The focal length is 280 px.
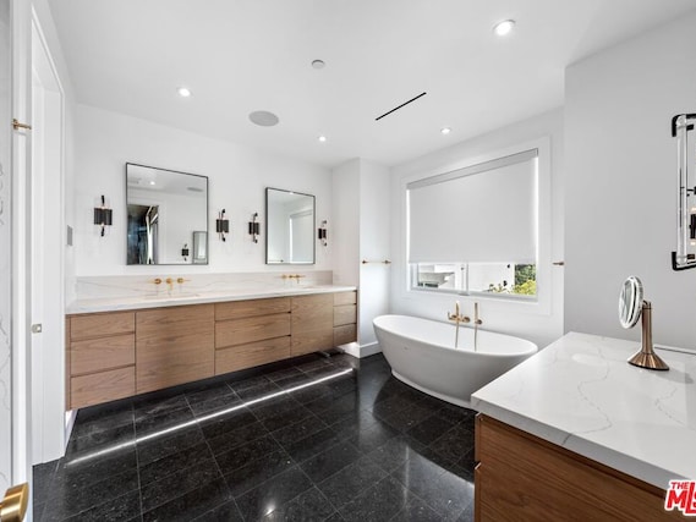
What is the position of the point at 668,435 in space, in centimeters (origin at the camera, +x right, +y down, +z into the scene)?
(81, 44, 75)

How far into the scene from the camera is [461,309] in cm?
314

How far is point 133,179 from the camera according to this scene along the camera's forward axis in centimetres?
250

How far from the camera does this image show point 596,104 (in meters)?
1.81

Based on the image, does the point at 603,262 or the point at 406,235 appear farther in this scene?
the point at 406,235

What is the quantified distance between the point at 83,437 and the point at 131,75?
103 inches

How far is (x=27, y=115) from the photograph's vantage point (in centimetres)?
98

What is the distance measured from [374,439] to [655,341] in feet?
5.65

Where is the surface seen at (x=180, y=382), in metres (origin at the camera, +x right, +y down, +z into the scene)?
(-1.44, 1.03, 2.27)

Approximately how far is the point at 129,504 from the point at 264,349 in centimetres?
149

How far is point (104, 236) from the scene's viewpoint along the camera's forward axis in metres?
2.36

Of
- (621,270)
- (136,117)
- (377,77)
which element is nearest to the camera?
(621,270)

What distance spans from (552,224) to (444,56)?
1.70 metres

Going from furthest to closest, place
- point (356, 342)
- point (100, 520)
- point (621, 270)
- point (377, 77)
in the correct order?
1. point (356, 342)
2. point (377, 77)
3. point (621, 270)
4. point (100, 520)

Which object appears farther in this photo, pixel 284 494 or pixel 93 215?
pixel 93 215

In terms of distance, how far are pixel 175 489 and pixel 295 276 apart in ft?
7.90

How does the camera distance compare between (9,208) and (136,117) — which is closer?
(9,208)

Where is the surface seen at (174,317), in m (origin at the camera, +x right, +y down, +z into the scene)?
(-1.48, 0.48, 2.26)

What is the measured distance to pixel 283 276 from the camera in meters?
3.52

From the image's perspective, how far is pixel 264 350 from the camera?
278 centimetres

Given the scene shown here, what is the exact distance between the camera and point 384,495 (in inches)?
58.4

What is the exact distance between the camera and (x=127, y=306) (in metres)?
2.03

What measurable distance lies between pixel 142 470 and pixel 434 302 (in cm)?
301
